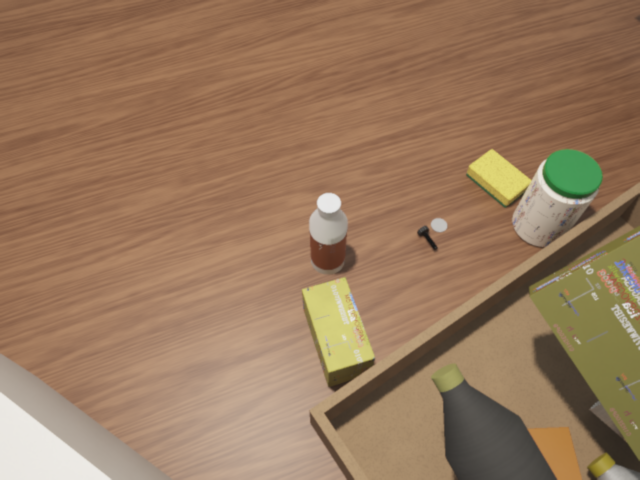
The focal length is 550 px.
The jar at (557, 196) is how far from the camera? 29.6 inches
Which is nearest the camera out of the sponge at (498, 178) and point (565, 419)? point (565, 419)
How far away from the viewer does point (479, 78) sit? 41.0 inches
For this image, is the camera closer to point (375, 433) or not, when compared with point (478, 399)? no
